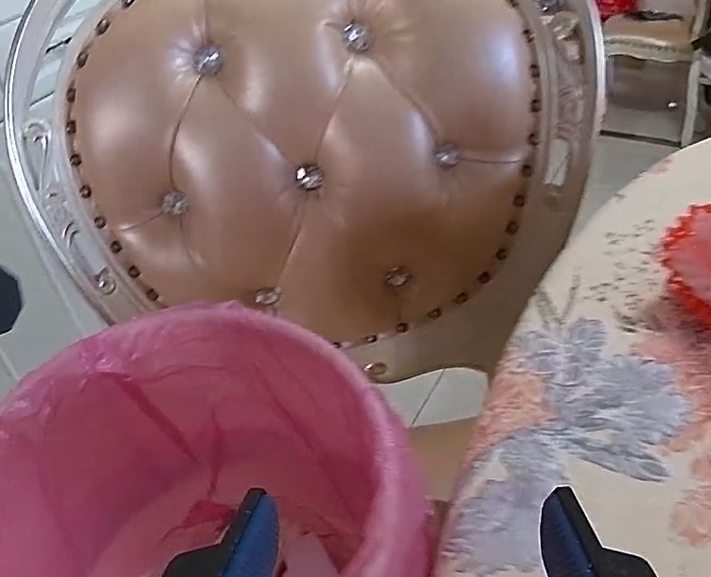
Estimate the camera's range to the point at (174, 235).
[A] 20 inches
[B] 13 inches
Answer: A
Estimate the distance that separates the point at (120, 202) and the point at (156, 101).
[A] 8 inches
[B] 2 inches
[C] 4 inches
Answer: C
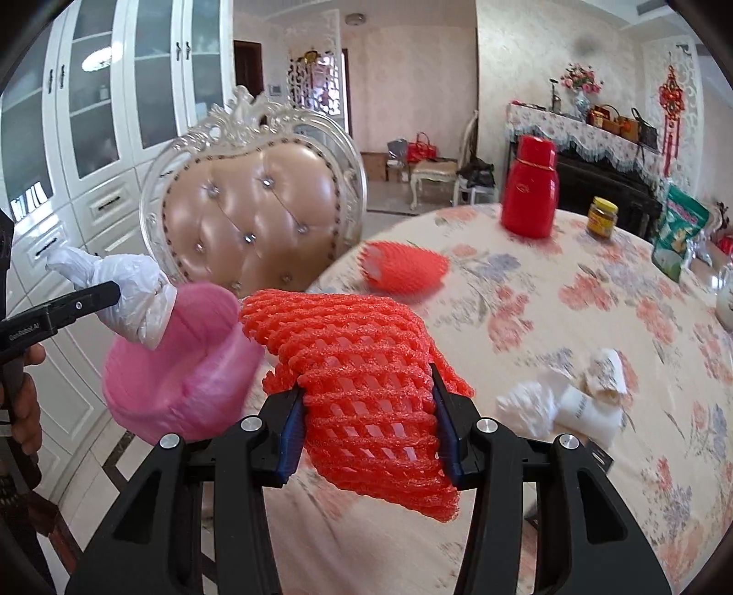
Estimate the camera's range to the point at (293, 70).
[A] 165 inches
[B] 97 inches
Answer: B
Estimate the distance that separates the point at (171, 136) and the point at (358, 486).
[A] 66 inches
[B] 20 inches
[C] 36 inches
[D] 121 inches
Answer: A
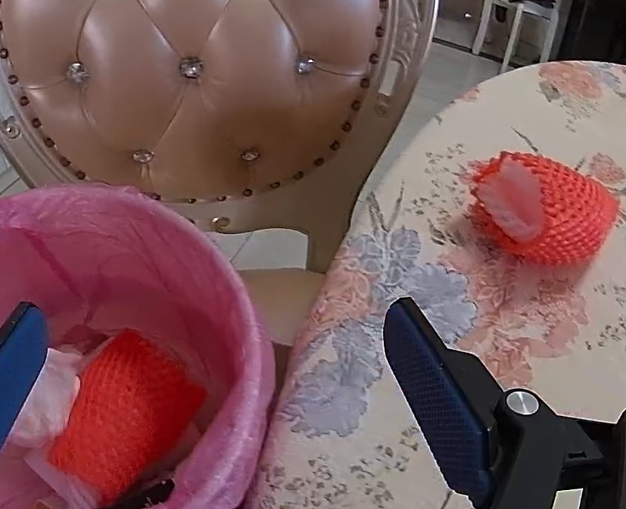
Estimate the camera's range to the point at (180, 59).
[A] 29 inches
[B] 9 inches
[C] 17 inches
Answer: C
Estimate the distance that separates the point at (316, 341) and the point at (243, 440).
[A] 4 inches
[B] 2 inches
Answer: A
